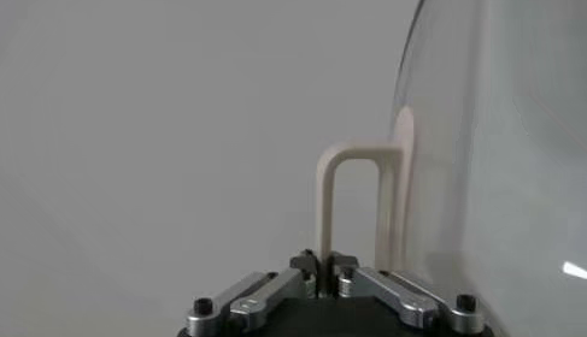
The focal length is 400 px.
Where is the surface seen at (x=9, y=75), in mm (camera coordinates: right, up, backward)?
(-439, 144, -614)

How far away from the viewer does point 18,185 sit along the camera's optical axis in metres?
0.66

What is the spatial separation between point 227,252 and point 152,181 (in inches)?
6.62

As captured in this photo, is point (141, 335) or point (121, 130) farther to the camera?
point (141, 335)

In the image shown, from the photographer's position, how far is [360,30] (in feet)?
1.87

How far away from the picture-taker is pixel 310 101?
59.8cm

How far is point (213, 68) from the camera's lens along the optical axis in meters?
0.60

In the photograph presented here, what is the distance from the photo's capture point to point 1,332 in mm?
721

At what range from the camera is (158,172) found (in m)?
0.64

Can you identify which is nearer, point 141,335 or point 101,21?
point 101,21

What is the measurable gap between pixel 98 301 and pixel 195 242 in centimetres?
21.6

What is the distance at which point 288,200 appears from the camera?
0.64 m

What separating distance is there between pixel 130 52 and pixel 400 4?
401 millimetres

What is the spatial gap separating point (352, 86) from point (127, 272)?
489mm

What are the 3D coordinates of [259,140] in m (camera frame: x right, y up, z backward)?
(-0.052, 0.044, -0.617)

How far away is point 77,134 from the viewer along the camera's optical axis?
2.068 feet

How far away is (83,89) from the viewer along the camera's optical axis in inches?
24.15

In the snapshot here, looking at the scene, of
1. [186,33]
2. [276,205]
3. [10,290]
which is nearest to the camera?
[186,33]

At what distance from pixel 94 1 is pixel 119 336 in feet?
1.84

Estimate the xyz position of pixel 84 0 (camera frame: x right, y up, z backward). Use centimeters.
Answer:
(-30.5, 24.6, -58.2)

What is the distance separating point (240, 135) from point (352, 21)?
23.6 cm

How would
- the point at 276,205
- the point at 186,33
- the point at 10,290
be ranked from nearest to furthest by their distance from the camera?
the point at 186,33 → the point at 276,205 → the point at 10,290
